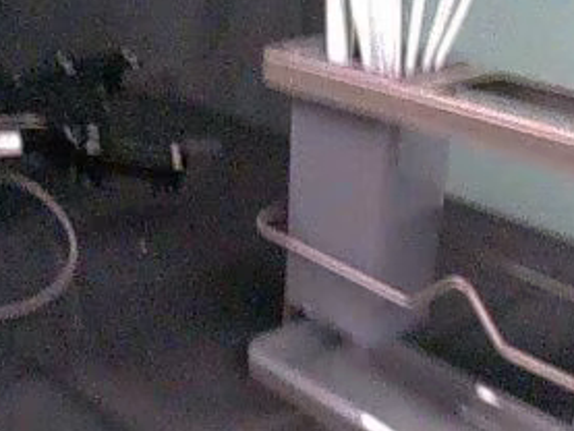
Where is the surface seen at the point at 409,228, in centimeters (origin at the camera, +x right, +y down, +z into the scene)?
(5.2, 0.6, 34.9)

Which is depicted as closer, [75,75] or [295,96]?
[295,96]

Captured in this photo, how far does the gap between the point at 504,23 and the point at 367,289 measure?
63.8 cm

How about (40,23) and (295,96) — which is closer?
(295,96)

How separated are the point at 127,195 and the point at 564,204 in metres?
0.523

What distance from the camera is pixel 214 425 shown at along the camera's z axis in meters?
0.369

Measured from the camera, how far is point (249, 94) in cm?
98.0

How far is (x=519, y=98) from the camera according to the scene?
1.044 ft

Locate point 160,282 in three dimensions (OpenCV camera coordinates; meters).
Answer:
(-0.076, 0.040, 0.489)

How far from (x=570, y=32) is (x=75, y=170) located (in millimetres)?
615

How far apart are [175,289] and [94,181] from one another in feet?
0.317

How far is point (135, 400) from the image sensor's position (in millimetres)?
383

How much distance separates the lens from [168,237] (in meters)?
0.547

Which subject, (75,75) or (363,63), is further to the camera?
(75,75)

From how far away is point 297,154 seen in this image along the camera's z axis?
14.01 inches

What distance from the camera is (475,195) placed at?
99.2cm

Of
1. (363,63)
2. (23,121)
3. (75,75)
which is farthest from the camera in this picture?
(75,75)

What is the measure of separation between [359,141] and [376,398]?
0.125 m

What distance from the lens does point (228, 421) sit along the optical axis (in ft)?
1.220

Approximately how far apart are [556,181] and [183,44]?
0.442 metres

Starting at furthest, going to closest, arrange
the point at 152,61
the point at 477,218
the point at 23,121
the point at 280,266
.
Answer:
the point at 152,61
the point at 477,218
the point at 280,266
the point at 23,121

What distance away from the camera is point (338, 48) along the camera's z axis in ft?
1.138

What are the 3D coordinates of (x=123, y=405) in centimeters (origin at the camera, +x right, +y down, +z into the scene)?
(-7.6, 8.8, 38.0)
